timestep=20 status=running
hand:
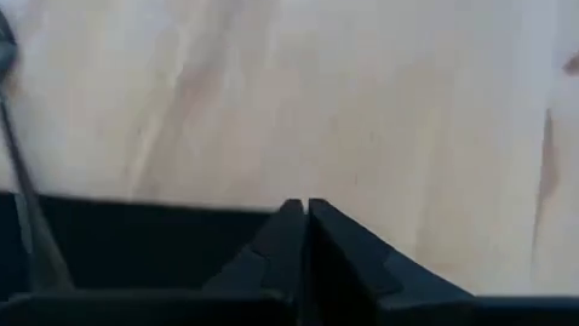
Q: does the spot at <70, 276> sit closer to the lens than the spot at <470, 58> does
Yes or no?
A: yes
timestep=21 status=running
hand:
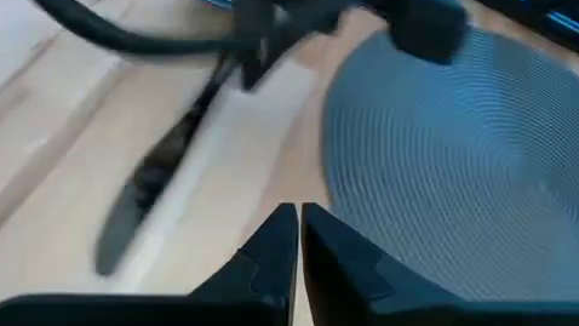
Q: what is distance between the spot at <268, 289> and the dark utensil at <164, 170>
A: 189 millimetres
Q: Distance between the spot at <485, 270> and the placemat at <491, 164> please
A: 93 millimetres
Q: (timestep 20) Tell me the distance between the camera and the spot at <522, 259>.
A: 160 millimetres
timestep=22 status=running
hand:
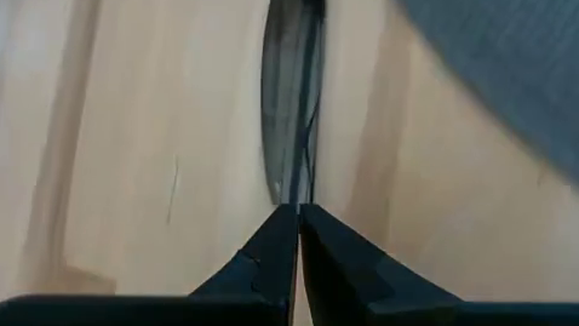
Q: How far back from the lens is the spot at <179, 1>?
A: 143 millimetres
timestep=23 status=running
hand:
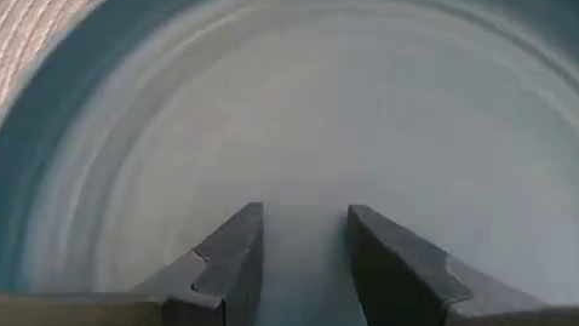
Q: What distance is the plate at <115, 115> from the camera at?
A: 116 millimetres
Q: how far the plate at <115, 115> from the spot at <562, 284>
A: 141 millimetres
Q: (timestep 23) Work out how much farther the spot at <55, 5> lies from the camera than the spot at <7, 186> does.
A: 25 millimetres
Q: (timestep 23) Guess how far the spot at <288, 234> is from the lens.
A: 112 millimetres
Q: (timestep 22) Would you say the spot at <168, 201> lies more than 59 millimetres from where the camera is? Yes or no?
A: yes
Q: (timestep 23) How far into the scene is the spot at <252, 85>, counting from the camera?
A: 123 millimetres
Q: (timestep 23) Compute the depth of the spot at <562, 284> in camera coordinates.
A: 118 millimetres
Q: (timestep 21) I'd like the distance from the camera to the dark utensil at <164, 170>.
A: 234 millimetres
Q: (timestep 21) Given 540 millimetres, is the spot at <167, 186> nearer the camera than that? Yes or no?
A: yes
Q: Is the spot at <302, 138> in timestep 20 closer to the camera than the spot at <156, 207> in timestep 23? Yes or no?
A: no
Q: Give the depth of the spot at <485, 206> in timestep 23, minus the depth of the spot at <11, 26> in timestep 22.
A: -37 millimetres
